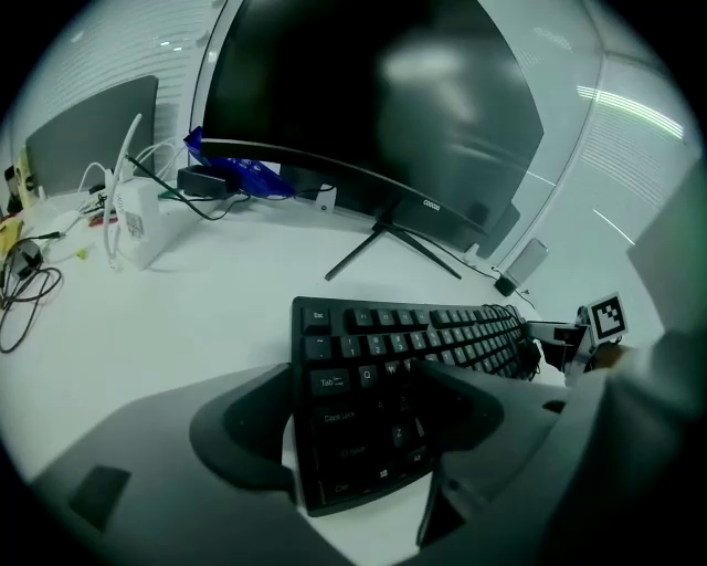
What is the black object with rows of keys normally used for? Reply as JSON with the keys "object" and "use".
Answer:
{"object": "keyboard", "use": "typing text and commands into a computer"}
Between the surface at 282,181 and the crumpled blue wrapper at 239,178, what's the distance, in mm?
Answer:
Between the surface at 282,181 and the crumpled blue wrapper at 239,178, the distance is 67 mm.
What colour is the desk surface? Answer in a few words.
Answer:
It is white.
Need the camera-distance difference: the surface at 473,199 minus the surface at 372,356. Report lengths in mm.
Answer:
The depth gap between the surface at 372,356 and the farther surface at 473,199 is 165 mm.
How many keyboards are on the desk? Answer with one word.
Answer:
One
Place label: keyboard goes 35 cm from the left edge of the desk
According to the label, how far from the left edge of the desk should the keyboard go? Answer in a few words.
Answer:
35 cm
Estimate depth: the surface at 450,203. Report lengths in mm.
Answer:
The surface at 450,203 appears at a camera distance of 251 mm.
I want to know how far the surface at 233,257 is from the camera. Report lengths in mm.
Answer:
From where the picture was taken, the surface at 233,257 is about 171 mm away.
